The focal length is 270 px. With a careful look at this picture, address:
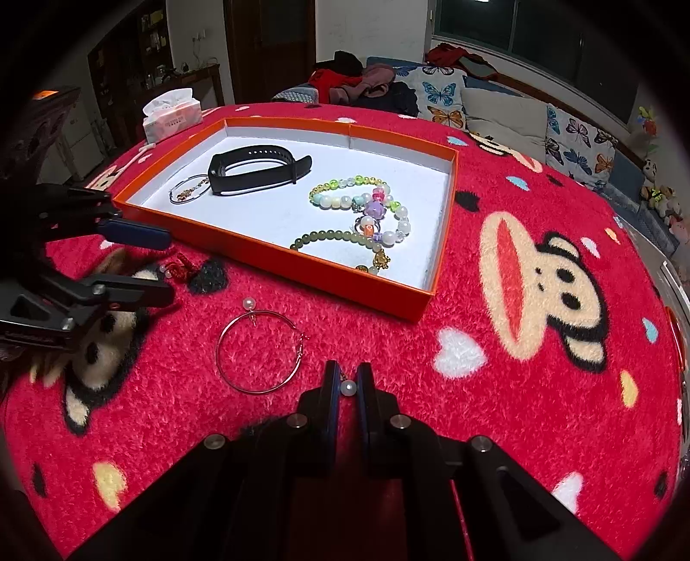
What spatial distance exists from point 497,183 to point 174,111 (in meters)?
0.55

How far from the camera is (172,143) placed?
334 mm

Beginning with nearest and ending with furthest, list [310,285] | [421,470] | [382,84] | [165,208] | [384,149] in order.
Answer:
[421,470] < [310,285] < [165,208] < [384,149] < [382,84]

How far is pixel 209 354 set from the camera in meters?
0.13

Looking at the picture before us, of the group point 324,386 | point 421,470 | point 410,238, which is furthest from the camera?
point 410,238

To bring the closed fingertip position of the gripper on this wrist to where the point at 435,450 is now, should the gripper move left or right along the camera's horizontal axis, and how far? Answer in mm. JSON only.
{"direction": "right", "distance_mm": 25}

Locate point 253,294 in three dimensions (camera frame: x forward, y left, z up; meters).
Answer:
(0.158, 0.057, 0.002)

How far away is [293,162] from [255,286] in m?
0.12

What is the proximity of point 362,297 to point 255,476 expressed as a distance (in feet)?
0.35

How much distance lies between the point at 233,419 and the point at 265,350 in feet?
0.14

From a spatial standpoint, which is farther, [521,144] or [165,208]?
[521,144]

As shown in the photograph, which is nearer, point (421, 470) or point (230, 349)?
point (421, 470)

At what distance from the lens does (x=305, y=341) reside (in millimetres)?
142

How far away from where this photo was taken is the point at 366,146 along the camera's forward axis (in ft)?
0.83

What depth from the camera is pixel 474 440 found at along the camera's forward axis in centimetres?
6.7

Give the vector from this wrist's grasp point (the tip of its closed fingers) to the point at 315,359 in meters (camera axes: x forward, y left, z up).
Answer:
(0.007, 0.017, 0.004)

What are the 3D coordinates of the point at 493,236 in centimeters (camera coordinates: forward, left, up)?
(19.5, -12.4, 5.2)

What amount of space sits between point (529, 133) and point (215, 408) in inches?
74.62

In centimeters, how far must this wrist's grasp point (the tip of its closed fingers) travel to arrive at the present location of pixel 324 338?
2.4

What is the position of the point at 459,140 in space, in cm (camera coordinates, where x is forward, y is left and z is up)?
(31.0, -16.5, 22.8)

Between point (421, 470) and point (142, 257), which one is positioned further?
point (142, 257)

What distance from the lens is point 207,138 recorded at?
26.5 centimetres

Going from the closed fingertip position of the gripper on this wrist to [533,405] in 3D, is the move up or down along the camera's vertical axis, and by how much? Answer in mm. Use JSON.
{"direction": "down", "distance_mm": 25}

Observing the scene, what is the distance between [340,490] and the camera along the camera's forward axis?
0.10 m

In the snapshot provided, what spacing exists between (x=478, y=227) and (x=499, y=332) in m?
0.10

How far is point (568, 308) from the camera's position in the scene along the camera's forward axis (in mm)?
151

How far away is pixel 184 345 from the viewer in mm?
133
